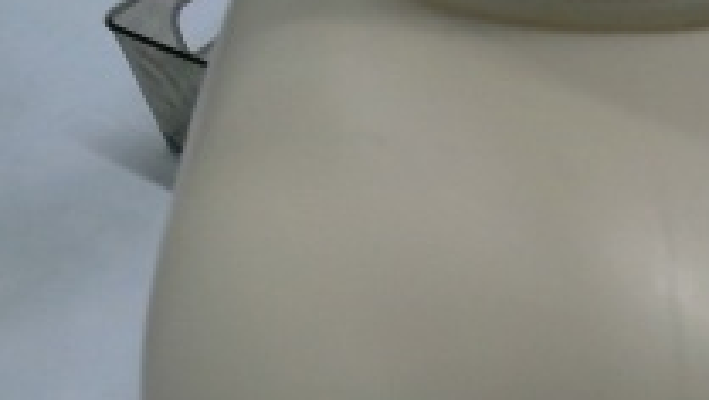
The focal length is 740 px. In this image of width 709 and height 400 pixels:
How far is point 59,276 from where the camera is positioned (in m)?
0.35

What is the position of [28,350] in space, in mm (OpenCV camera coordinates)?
(-136, 65, 324)

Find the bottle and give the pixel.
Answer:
[622,320]

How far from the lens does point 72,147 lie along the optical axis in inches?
16.31

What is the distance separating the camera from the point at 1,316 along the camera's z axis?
33.9 centimetres

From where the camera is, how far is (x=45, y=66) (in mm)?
471

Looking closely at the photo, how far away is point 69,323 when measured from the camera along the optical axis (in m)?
0.33

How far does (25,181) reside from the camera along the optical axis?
401 mm

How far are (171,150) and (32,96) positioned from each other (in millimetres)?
106

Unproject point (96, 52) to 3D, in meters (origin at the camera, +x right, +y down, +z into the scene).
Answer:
(-0.153, -0.087, 0.474)

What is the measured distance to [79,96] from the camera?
1.462ft

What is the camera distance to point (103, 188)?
0.39 meters
